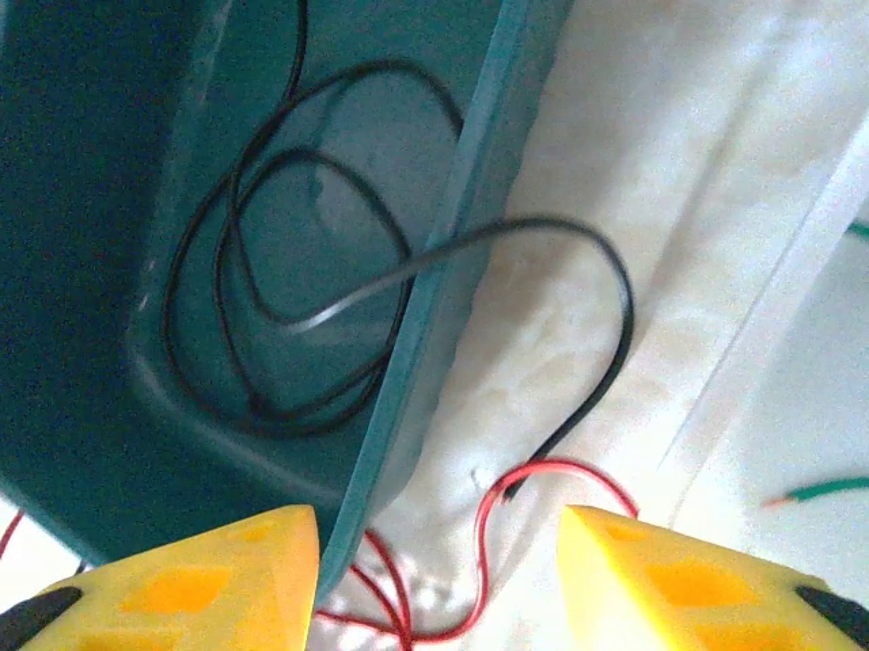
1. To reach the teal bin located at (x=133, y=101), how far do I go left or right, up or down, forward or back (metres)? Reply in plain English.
It needs 0.112 m to the left, 0.064 m up and 0.147 m forward.
